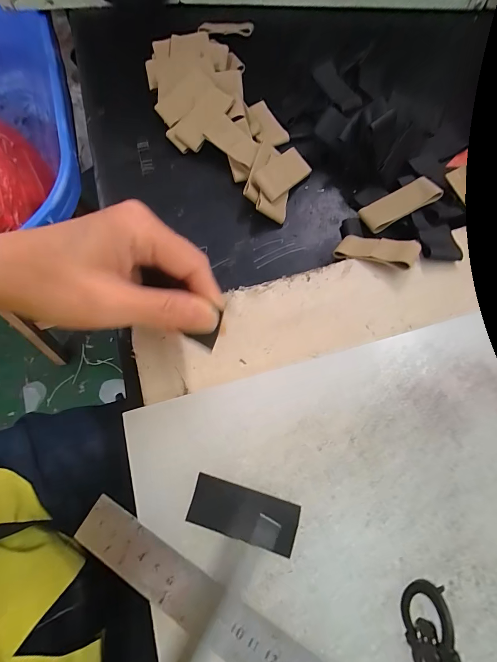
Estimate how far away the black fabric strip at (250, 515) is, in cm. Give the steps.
Edges: (192, 496), (296, 533)
Actual size ≈ 6.1 cm
Apparent size = sqrt((296 - 192)^2 + (533 - 496)^2) = 110 px
Focal length ≈ 330 px
Depth = focal length * actual size / apparent size = 330 * 6.1 / 110 = 18.3 cm
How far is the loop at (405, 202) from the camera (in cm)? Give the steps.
Edges: (364, 224), (436, 184)
Actual size ≈ 7.0 cm
Apparent size = sqrt((436 - 364)^2 + (224 - 184)^2) = 82 px
Depth = focal length * actual size / apparent size = 330 * 7.0 / 82 = 28.2 cm
